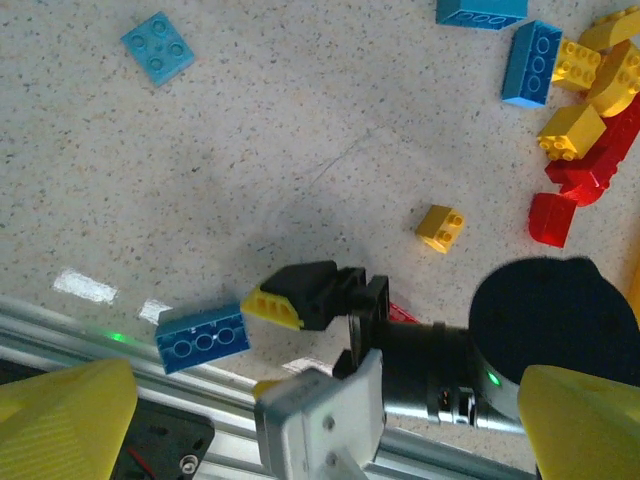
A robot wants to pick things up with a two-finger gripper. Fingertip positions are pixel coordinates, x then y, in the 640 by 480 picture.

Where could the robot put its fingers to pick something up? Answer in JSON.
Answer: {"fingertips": [[428, 261], [448, 195]]}

